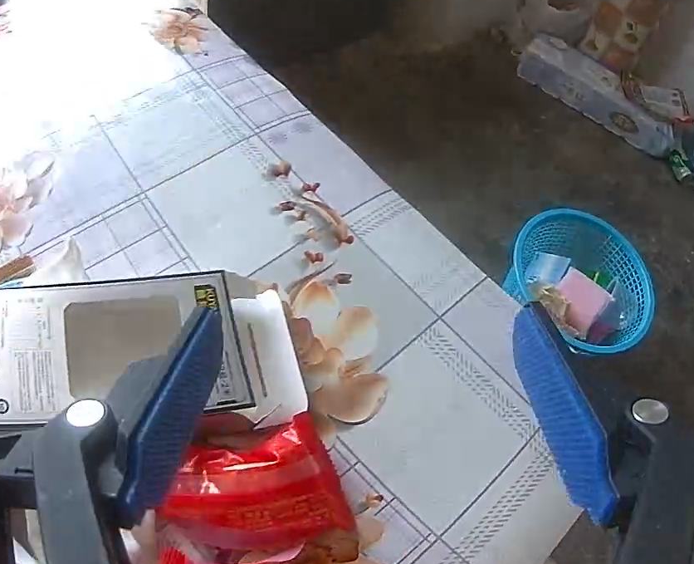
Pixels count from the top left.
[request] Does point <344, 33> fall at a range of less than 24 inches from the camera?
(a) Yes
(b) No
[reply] (b)
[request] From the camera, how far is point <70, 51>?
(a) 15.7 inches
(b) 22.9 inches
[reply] (a)
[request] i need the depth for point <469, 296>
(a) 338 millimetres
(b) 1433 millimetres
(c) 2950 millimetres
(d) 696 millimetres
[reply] (a)
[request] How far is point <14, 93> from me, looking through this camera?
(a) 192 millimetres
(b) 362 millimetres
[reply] (b)
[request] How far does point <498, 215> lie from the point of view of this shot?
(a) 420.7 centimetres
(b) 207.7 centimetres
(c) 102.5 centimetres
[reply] (c)
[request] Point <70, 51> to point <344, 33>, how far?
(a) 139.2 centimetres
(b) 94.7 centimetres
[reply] (b)
